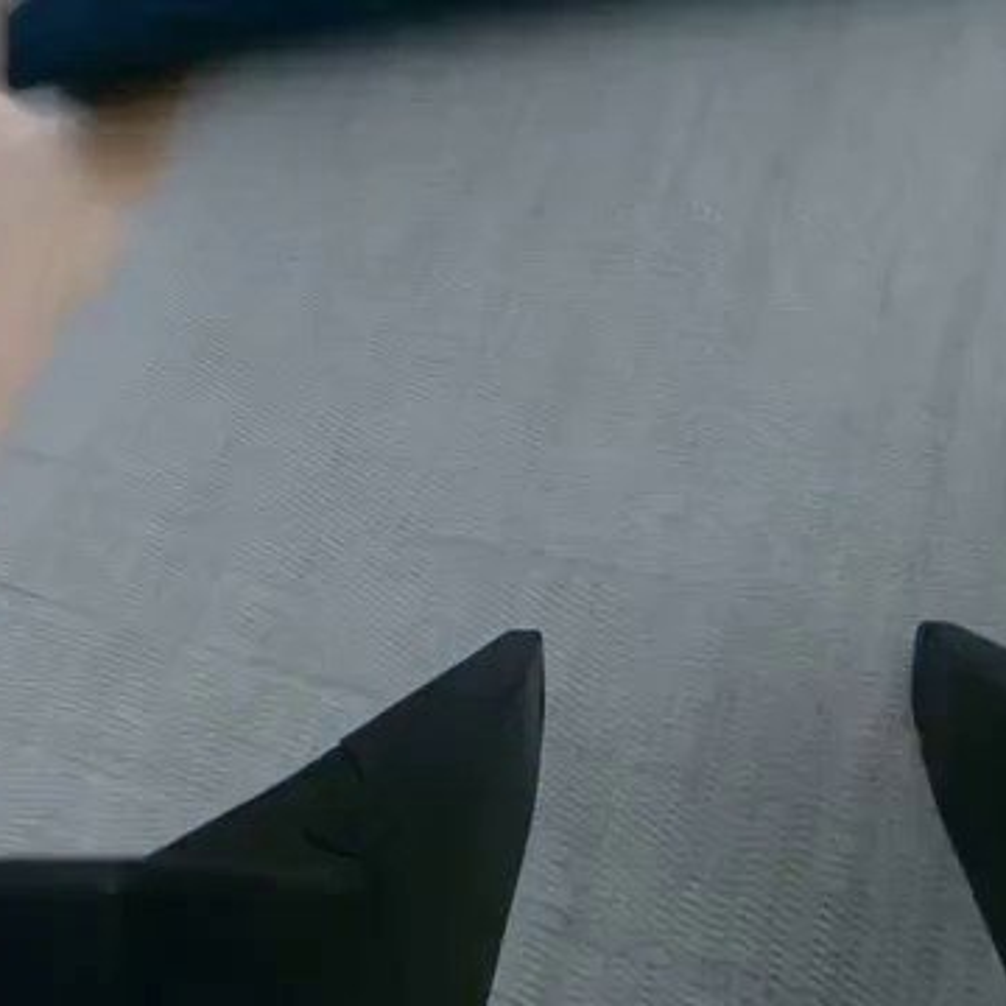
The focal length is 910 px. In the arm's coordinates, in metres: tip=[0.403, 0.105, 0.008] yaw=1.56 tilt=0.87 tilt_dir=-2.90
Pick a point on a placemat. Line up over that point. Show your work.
Placemat: pixel (716, 364)
Spot straight below the gripper: (747, 694)
Offset right in the image ~ -0.003 m
Offset up in the image ~ 0.054 m
Image right, in the arm's axes = (cos(yaw), sin(yaw)) = (cos(1.56), sin(1.56)) = (0.011, 1.000)
Image up, in the arm's axes = (-sin(yaw), cos(yaw)) = (-1.000, 0.011)
Move = offset right * image right + offset up * image up = -0.003 * (0.011, 1.000) + 0.054 * (-1.000, 0.011) = (-0.054, -0.002) m
Goal = tip + move = (0.403, 0.105) + (-0.054, -0.002) = (0.349, 0.103) m
Length of the move = sqrt((-0.054)**2 + (-0.002)**2) = 0.054 m
Already lined up (within 0.02 m)? 0.054 >= 0.02, so no
